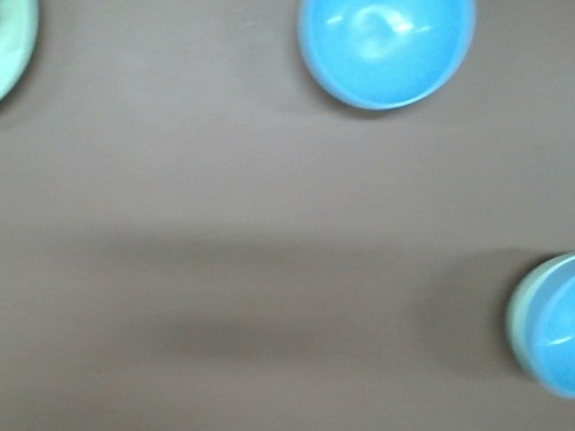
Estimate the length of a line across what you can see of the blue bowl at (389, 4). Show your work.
Physical size ≈ 14.7 cm
Opposite edges: (299, 20), (474, 20)
Apparent size = 474 - 299 = 175 px
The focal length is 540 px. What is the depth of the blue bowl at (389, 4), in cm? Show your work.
Depth = focal length * physical size / apparent size = 540 * 14.7 / 175 = 45.4 cm
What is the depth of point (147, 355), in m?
0.537
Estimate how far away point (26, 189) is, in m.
0.501
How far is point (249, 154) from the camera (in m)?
0.496
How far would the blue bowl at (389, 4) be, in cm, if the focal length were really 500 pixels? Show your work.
Depth = focal length * physical size / apparent size = 500 * 14.7 / 175 = 42.0 cm
